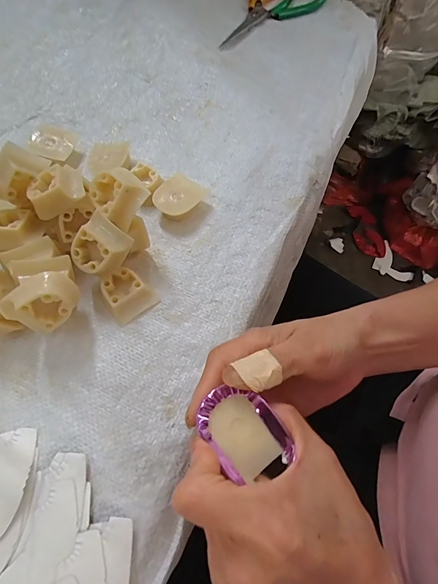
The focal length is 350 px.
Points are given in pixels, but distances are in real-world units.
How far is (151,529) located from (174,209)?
0.806 ft

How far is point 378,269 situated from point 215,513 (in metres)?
1.11

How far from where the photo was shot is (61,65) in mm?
420

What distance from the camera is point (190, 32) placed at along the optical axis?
43.8cm

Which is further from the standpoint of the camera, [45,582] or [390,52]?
[390,52]

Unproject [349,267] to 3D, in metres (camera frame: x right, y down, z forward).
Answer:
(0.420, -0.079, 1.126)

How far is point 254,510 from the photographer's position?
14.3 cm

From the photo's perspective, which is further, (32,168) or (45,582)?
(32,168)

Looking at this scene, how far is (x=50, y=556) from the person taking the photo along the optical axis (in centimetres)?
20.5

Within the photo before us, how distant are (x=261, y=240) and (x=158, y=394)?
0.519ft

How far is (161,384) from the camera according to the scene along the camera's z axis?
25.8cm

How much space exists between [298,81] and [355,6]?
167 millimetres

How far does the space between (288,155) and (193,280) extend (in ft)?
0.55

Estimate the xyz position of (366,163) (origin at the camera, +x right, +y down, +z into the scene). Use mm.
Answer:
(525, -456, 1247)

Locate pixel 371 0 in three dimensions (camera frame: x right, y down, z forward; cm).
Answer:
(20.7, -39.5, 47.7)

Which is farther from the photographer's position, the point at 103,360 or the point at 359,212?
the point at 359,212

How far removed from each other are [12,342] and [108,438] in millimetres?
109

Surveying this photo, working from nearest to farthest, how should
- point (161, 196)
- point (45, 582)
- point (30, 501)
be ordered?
point (45, 582) < point (30, 501) < point (161, 196)

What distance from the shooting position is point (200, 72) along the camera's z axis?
40.6cm

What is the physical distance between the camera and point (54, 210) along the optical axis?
0.26 meters

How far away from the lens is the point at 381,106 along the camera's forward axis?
35.78 inches

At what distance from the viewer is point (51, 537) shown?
0.21 metres

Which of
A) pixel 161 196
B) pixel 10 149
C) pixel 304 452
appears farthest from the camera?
pixel 161 196
